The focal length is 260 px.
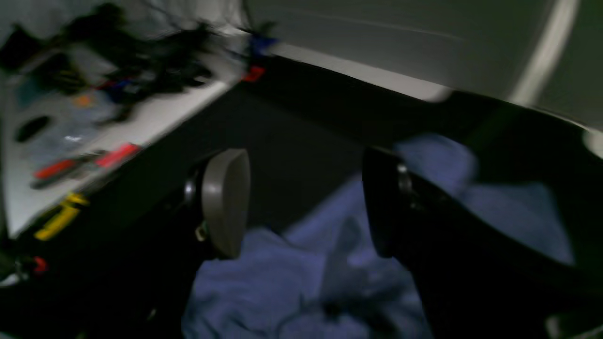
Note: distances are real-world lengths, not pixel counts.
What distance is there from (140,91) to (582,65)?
961mm

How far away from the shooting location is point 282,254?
1.180 feet

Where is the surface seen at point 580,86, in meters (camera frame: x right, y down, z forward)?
(0.451, -0.135, 0.410)

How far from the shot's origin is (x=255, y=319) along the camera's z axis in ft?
1.03

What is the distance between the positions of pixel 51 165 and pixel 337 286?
0.72 m

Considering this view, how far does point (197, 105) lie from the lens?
666mm

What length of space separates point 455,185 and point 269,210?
27.9cm

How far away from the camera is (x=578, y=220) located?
322 mm

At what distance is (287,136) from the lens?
530 mm

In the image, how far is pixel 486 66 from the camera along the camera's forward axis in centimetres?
48.0

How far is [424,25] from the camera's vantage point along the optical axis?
0.51 metres

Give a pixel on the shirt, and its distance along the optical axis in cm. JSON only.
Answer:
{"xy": [264, 283], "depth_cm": 33.9}

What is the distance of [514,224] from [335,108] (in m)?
0.37

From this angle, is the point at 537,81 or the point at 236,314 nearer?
the point at 236,314

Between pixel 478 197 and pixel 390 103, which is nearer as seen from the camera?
pixel 478 197

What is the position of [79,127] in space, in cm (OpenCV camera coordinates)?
(-58.5, -11.1, 67.2)

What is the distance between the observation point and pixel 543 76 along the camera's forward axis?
43.6cm

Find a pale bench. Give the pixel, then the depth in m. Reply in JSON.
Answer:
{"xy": [155, 117], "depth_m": 0.667}
